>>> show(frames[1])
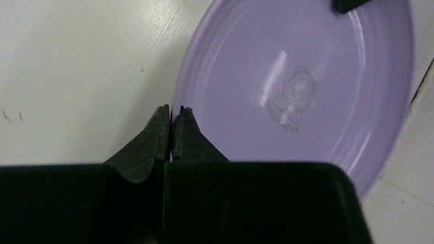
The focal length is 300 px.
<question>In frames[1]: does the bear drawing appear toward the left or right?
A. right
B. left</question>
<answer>A</answer>
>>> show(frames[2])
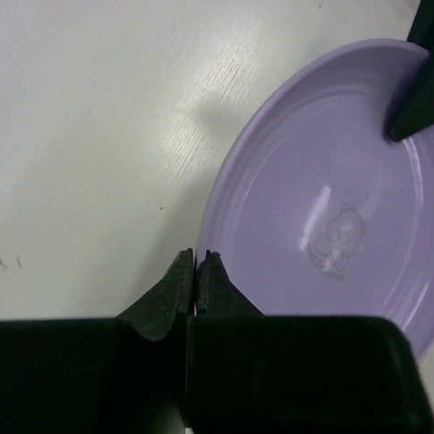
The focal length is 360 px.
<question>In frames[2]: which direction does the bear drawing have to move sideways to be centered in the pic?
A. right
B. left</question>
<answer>B</answer>
